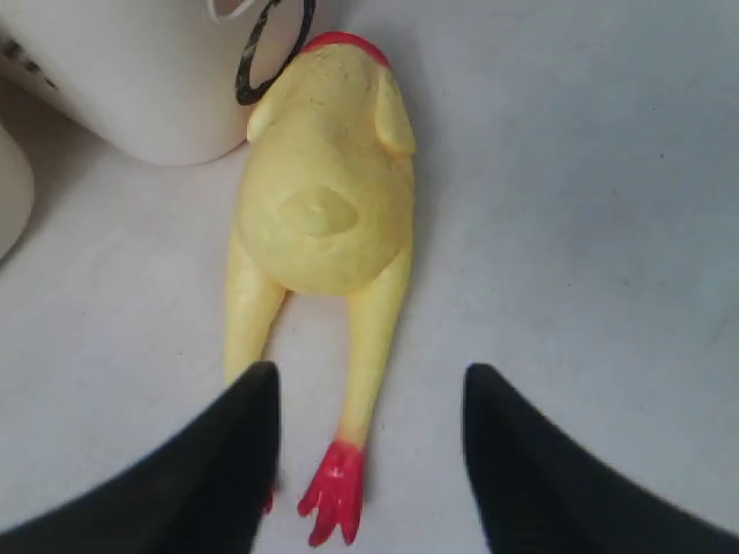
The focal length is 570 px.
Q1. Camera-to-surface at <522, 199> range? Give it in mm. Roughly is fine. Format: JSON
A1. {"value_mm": 302}

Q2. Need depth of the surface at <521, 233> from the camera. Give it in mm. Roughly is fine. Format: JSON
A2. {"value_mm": 295}

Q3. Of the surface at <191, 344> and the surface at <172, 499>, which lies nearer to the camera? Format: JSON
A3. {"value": "surface at <172, 499>"}

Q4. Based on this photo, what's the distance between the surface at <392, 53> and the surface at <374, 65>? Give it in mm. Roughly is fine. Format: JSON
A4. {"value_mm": 65}

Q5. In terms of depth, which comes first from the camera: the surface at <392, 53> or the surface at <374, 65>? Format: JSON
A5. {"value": "surface at <374, 65>"}

